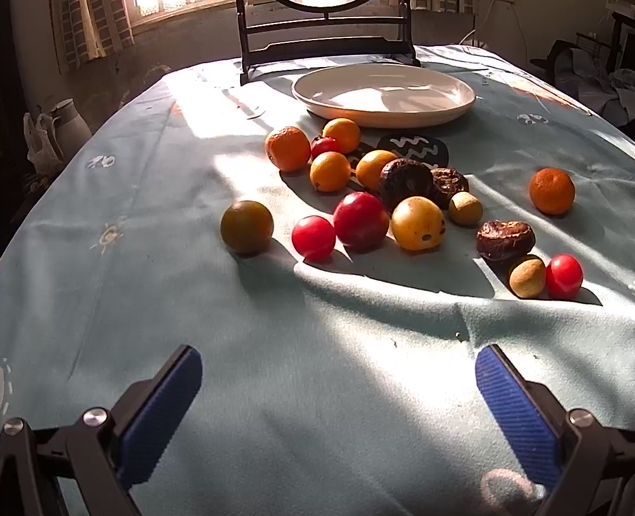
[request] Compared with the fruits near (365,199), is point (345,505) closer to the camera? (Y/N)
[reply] Y
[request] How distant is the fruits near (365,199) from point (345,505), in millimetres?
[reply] 186 millimetres
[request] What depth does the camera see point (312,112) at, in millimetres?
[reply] 394 millimetres
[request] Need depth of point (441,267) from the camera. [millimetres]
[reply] 222 millimetres
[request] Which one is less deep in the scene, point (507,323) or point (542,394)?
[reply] Point (542,394)
